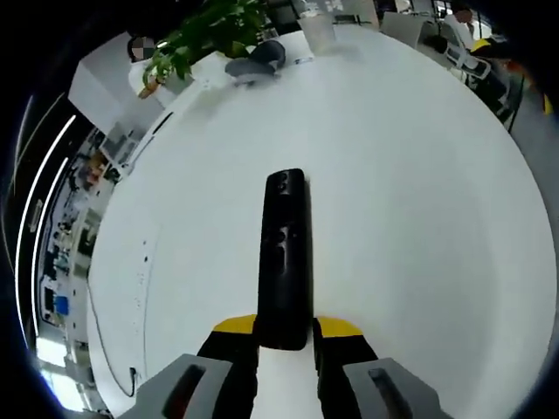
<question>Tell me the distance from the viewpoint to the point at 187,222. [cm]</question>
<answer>It's about 22 centimeters away.</answer>
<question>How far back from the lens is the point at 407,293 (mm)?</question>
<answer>Close to 113 millimeters.</answer>
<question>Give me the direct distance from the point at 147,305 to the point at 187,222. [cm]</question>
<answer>~15 centimeters</answer>
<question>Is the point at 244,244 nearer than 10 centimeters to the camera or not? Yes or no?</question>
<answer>no</answer>
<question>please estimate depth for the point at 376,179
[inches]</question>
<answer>I'd say 6 inches.</answer>
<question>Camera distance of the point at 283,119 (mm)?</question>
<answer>I'd say 238 millimeters.</answer>
